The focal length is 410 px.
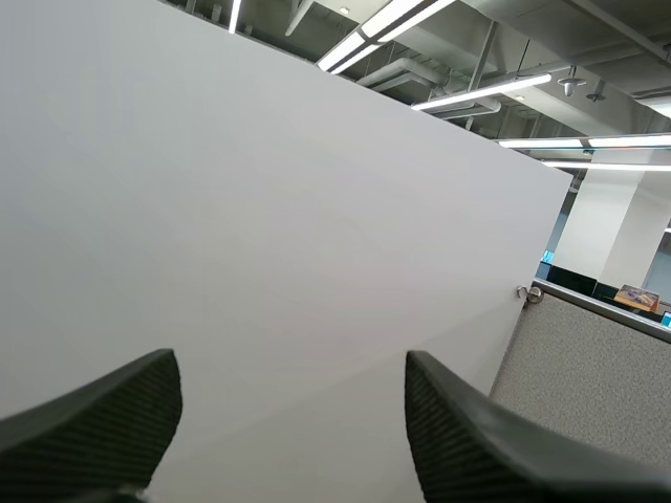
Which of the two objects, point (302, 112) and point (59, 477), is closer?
point (59, 477)

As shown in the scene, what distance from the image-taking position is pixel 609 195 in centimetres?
352.3

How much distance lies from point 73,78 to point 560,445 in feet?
1.264

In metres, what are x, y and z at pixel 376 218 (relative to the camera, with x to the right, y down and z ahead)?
(0.040, -0.039, 0.423)

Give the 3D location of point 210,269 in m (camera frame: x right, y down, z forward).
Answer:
(-0.122, 0.013, 0.386)

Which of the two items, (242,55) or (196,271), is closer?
(242,55)

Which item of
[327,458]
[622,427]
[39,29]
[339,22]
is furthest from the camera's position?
[339,22]

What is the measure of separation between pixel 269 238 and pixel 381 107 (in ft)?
0.545

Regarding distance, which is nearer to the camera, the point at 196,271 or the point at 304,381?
the point at 196,271

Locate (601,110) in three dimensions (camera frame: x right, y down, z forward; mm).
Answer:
(2154, -1190, 3291)

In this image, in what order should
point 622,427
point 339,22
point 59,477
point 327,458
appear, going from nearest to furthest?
1. point 59,477
2. point 622,427
3. point 327,458
4. point 339,22

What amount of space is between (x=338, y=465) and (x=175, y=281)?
30.0 cm

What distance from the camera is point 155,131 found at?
340 mm

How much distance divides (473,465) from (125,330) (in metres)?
0.382

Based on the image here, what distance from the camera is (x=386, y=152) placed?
15.99 inches

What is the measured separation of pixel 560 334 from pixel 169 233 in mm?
443

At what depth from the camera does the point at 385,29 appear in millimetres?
2240

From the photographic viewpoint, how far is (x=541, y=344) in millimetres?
496

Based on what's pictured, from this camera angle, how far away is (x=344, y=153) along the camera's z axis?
1.293 feet

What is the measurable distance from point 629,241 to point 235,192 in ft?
13.170

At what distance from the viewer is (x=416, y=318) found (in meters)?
0.473

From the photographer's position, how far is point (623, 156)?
347.0 centimetres

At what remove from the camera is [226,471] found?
1.475 ft
